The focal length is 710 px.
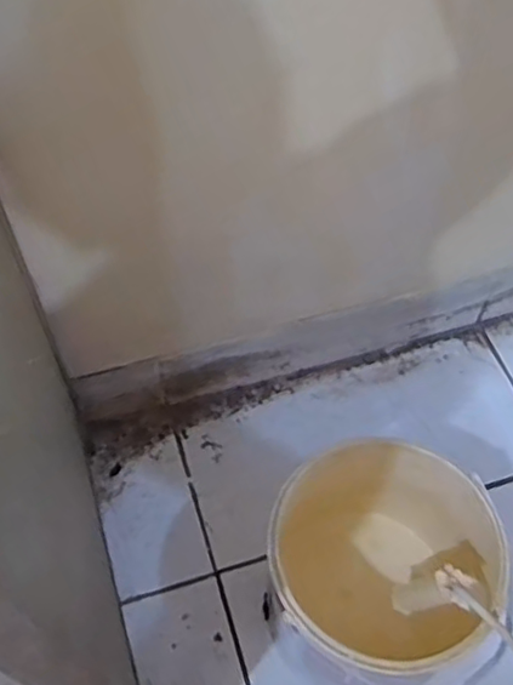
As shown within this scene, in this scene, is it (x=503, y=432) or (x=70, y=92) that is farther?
(x=503, y=432)

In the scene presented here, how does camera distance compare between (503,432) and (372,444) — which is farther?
(503,432)

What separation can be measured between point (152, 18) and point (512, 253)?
0.532 metres

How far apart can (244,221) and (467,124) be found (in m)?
0.209

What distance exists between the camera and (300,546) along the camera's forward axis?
679 mm

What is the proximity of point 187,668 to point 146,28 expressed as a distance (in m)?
0.560

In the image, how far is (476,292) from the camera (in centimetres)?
85.4

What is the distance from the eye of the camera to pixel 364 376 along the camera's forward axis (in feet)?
2.850

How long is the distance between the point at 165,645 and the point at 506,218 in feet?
1.813

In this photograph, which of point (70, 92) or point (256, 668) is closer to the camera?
point (70, 92)

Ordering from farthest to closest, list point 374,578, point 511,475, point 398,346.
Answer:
point 398,346 → point 511,475 → point 374,578

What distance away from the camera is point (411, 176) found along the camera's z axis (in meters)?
0.643

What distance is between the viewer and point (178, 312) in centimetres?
68.9

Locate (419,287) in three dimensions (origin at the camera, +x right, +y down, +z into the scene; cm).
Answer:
(18.3, -6.2, 80.4)

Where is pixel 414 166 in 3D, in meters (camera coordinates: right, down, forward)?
(0.140, -0.157, 0.634)

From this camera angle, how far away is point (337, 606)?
2.215 feet

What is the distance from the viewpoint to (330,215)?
0.644 metres

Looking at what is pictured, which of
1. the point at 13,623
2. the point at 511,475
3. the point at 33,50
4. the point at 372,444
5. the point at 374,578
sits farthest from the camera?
the point at 511,475

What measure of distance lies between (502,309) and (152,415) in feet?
1.529

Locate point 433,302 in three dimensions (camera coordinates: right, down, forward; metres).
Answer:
(0.208, -0.047, 0.842)

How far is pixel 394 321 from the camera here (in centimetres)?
85.6

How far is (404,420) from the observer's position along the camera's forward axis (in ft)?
2.723

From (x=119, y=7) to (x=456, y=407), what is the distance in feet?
1.969
